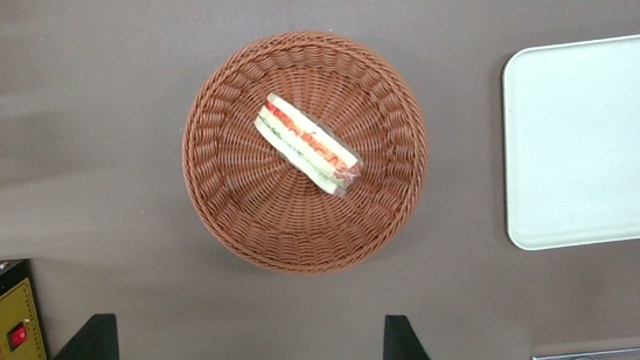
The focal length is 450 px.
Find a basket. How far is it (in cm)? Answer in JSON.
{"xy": [225, 182], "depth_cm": 58.8}
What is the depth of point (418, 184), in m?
0.55
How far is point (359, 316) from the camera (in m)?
0.64
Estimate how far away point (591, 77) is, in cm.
57.1
